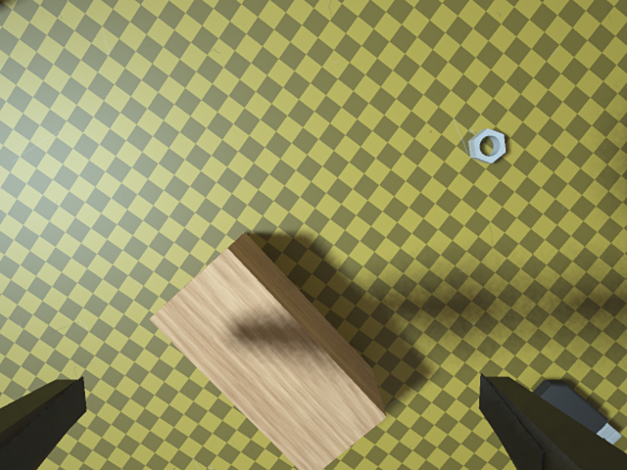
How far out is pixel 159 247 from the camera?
19.8 cm

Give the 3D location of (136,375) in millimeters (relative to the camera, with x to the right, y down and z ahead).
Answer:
(-84, 67, 208)

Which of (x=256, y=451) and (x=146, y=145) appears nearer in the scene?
(x=146, y=145)

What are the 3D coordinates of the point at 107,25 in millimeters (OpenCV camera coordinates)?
(-87, -88, 184)

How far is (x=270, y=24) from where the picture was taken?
0.604 ft

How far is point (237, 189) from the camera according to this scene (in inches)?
7.66

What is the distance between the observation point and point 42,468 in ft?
0.70

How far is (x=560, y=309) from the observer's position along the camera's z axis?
0.668ft

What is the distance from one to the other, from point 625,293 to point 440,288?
86 millimetres

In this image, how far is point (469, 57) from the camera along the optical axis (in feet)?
0.61

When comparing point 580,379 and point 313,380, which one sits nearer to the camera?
point 313,380

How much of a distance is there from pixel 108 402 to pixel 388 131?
18.3 cm

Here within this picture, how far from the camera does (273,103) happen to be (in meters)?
0.19

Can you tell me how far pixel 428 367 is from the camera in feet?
0.68

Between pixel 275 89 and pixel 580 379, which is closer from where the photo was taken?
pixel 275 89

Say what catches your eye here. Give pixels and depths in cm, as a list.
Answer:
- nut (497, 143): 18.8 cm
- block (273, 355): 16.3 cm

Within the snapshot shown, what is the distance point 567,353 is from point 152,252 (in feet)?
0.66

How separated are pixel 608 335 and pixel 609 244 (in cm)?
4.4
